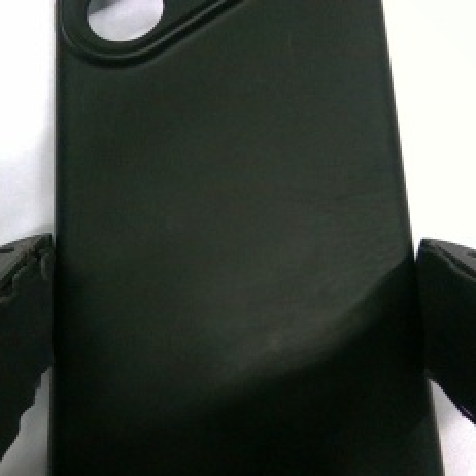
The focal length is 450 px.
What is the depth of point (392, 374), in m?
0.081
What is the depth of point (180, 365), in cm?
8.1
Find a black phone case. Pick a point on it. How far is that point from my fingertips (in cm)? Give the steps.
Where the fingertips would meet: at (229, 277), depth: about 11.4 cm
Black phone case: at (242, 386), depth: about 8.0 cm
Ahead = object depth - fingertip depth = 8.0 - 11.4 = -3.4 cm
Right of the fingertips: about -0.1 cm
Down from the fingertips: about 1.7 cm
Distance = sqrt(ahead^2 + right^2 + down^2) = sqrt((-3.4)^2 + (-0.1)^2 + 1.7^2) = 3.8 cm
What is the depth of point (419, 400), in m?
0.080
